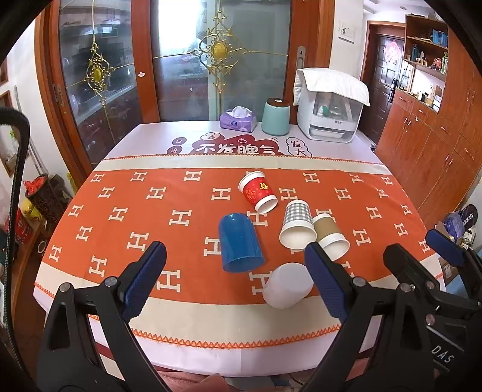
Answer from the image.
estimated width of the red cup located at (258, 191) (millimetres) = 59
the brown cup located at (330, 237) observed depth (millimetres) = 309
farther object (the blue cup located at (239, 243) | the orange cloth) = orange cloth
distant one of the checked cup located at (297, 225), the white cup located at (288, 285) = checked cup
